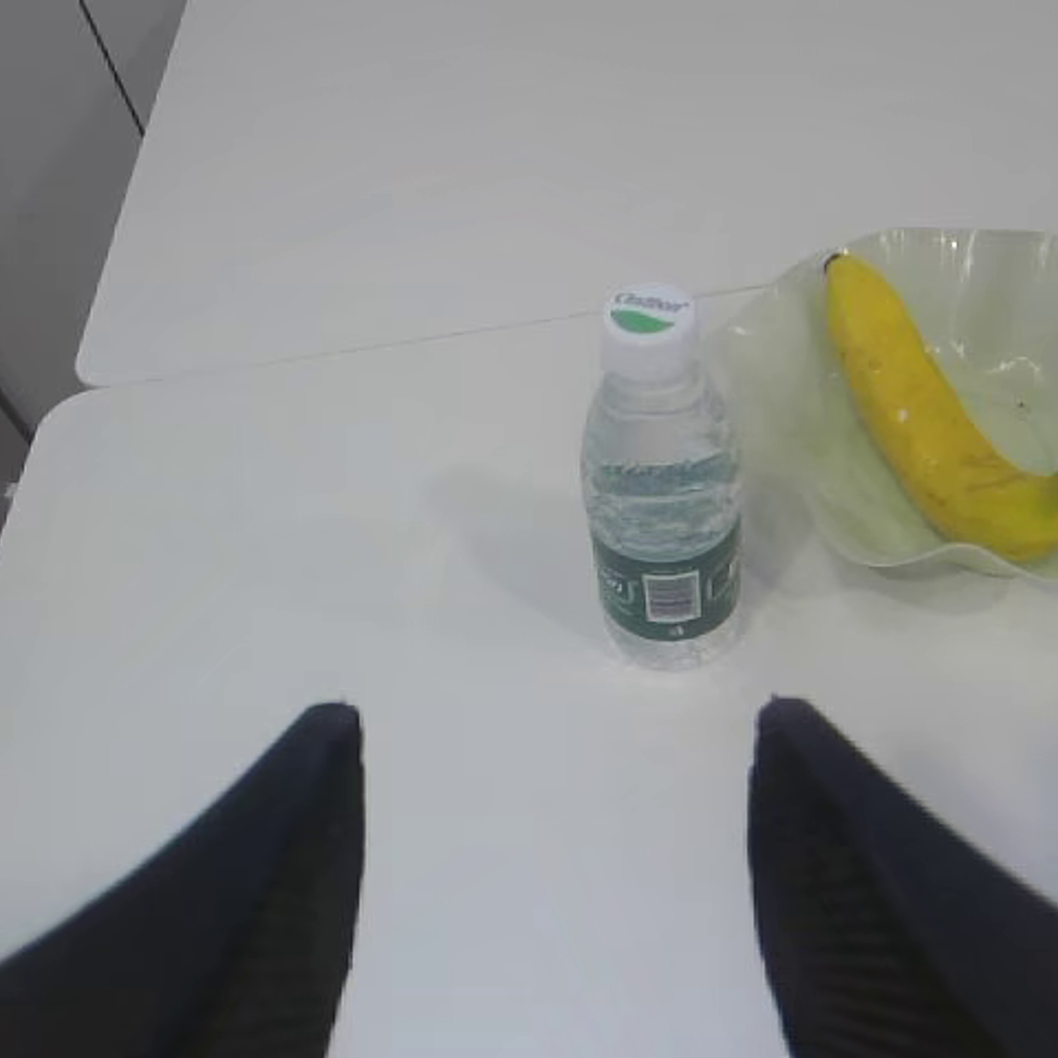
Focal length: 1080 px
Teleop here, how wide is the white cap so I can set the jaws?
I'd estimate 28 millimetres.
What's the camera's distance to the banana?
Estimated at 433 millimetres.
Is the bottle more than 80 millimetres wide, edge to edge?
No
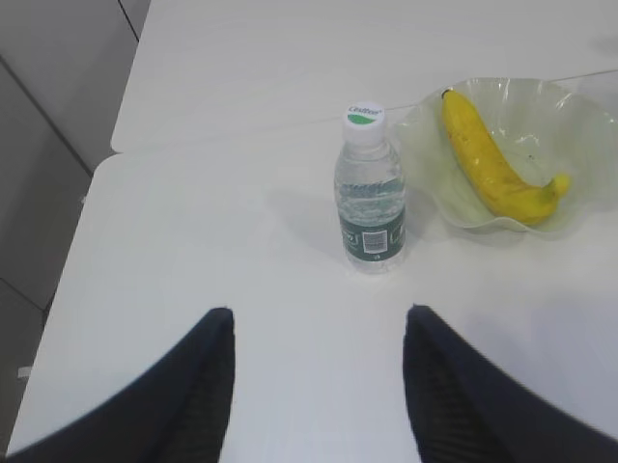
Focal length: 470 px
What's the camera's distance to the white cap?
Estimated at 326 millimetres.
